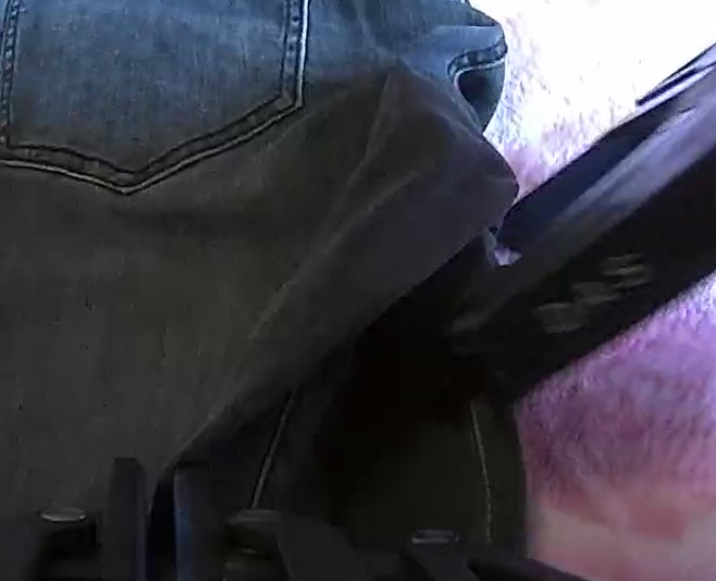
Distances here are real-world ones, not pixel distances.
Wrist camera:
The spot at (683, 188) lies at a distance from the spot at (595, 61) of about 19 centimetres.
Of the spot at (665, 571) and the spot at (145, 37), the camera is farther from the spot at (145, 37).
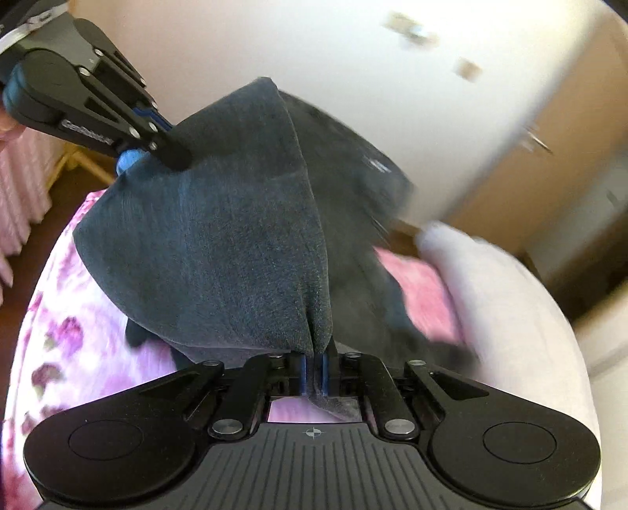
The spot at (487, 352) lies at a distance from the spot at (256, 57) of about 133 centimetres.
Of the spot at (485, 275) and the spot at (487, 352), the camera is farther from the spot at (485, 275).
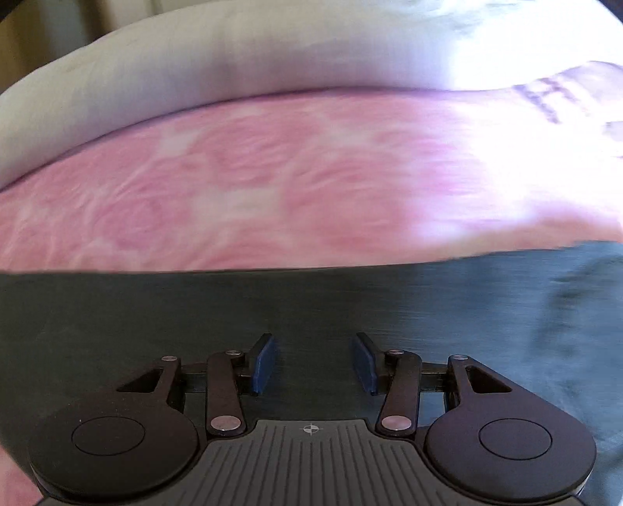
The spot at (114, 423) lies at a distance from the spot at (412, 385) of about 7 centimetres.
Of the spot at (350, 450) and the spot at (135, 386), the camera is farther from the spot at (135, 386).
